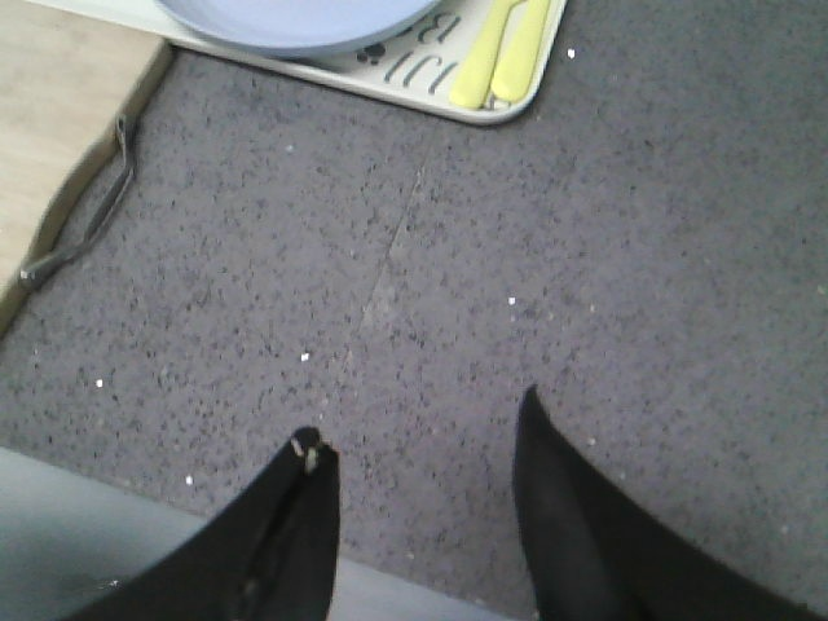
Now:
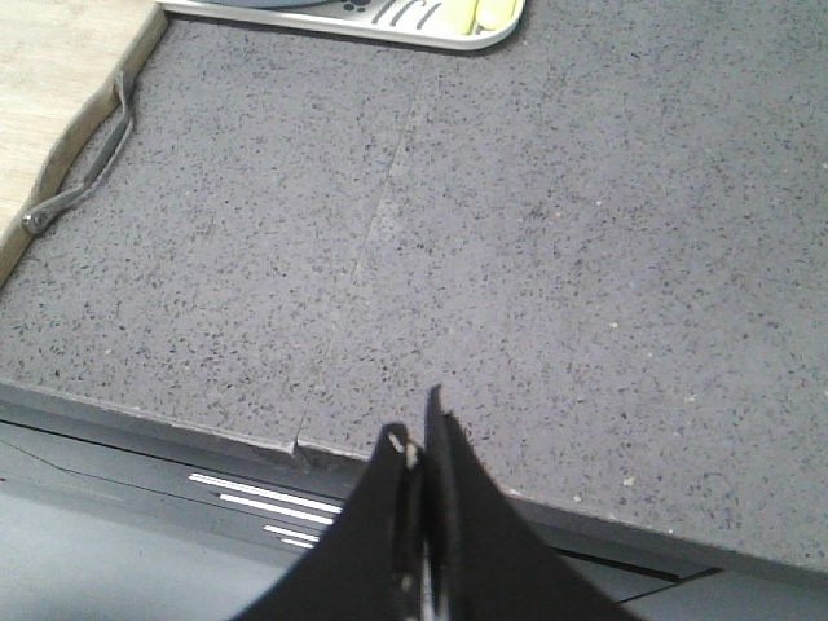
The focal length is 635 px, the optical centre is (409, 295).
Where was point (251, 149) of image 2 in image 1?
[252, 213]
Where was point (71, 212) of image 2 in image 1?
[69, 266]
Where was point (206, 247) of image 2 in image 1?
[201, 318]
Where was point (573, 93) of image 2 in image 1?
[581, 182]
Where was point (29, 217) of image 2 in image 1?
[26, 274]
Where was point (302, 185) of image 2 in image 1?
[301, 258]
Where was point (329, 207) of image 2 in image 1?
[326, 285]
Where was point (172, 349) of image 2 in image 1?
[163, 426]
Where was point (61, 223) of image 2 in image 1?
[58, 277]
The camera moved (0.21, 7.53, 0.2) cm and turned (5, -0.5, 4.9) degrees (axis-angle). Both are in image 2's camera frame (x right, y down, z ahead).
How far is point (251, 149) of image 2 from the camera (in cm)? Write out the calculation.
In image 1: (252, 213)
Lens distortion: small
With the camera's turn undone = (252, 213) rotated by (-5, 0.5, -4.9) degrees = (255, 282)
Shift in y = 282 - 149 = 133 px
Pixels from centre = 282 - 295 = -13 px
Depth = (focal length × move down - pixels from centre × move ahead) / shift = (635 × 7.53 - (-13) × 0.2) / 133 = (4781.55 - (-2.6)) / 133 = 4784.15 / 133 = 36.0 cm
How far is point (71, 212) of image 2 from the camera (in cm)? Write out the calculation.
In image 1: (69, 266)
Lens distortion: small
With the camera's turn undone = (69, 266) rotated by (-5, 0.5, -4.9) degrees = (77, 350)
Shift in y = 350 - 212 = 138 px
Pixels from centre = 350 - 295 = 55 px
Depth = (focal length × move down - pixels from centre × move ahead) / shift = (635 × 7.53 - 55 × 0.2) / 138 = (4781.55 - 11) / 138 = 4770.55 / 138 = 34.6 cm
